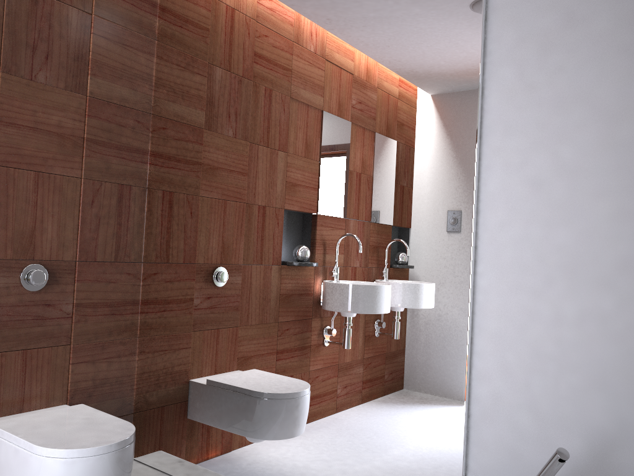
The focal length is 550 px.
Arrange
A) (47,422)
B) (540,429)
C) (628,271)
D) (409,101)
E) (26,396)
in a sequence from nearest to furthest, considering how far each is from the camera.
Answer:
(628,271) < (540,429) < (409,101) < (47,422) < (26,396)

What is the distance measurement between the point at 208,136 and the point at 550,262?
4.38 feet

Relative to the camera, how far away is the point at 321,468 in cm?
174

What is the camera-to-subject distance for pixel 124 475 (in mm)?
1683

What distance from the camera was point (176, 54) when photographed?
7.47 feet

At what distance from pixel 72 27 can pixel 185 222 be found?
2.74 feet

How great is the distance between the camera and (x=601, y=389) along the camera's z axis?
4.28 feet

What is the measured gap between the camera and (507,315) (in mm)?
1442

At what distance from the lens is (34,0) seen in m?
1.95

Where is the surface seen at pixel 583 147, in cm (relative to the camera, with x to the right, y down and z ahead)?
(66, -22, 135)

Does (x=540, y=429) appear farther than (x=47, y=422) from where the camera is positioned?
No

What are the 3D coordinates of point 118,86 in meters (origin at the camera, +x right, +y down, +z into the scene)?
(-0.80, -0.61, 2.22)

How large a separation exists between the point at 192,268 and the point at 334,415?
0.82 metres

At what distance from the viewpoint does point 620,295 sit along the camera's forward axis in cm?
129

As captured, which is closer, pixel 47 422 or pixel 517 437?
pixel 517 437

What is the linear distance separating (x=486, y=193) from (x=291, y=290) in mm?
719

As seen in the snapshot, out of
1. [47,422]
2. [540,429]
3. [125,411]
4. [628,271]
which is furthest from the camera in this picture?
[125,411]

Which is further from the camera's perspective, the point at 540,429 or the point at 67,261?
the point at 67,261

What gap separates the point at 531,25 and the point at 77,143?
162 centimetres

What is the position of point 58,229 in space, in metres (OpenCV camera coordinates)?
(-0.96, -0.03, 2.04)

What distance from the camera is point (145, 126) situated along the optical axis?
2.32 m

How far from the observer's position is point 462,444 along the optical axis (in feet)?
4.83

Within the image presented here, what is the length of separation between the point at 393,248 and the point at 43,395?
1.39 metres
